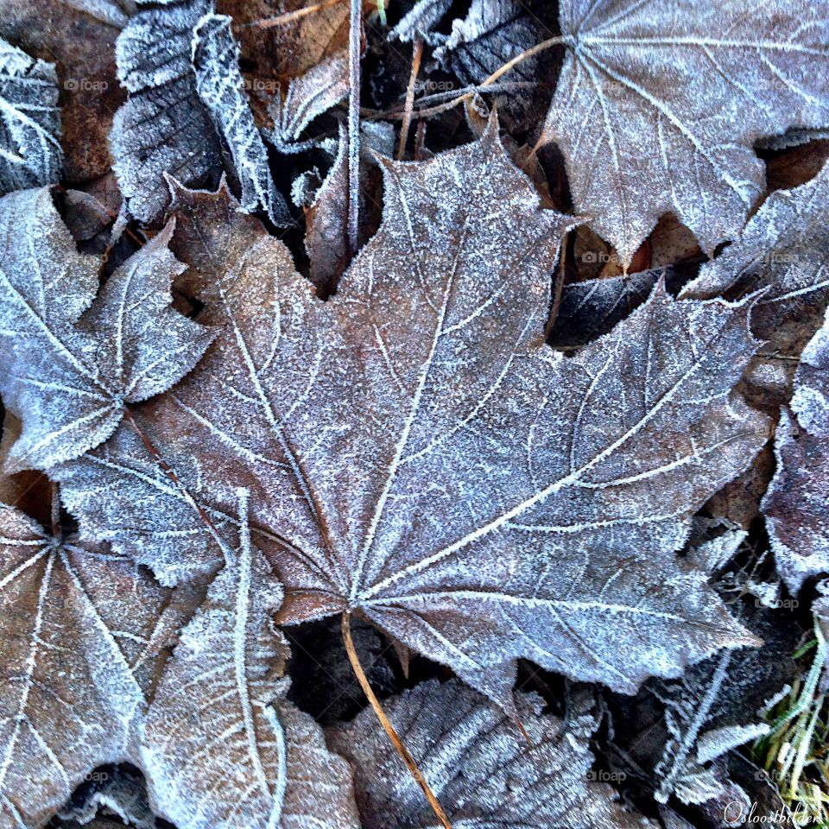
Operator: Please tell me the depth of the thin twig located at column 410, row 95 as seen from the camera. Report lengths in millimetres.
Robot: 255 millimetres
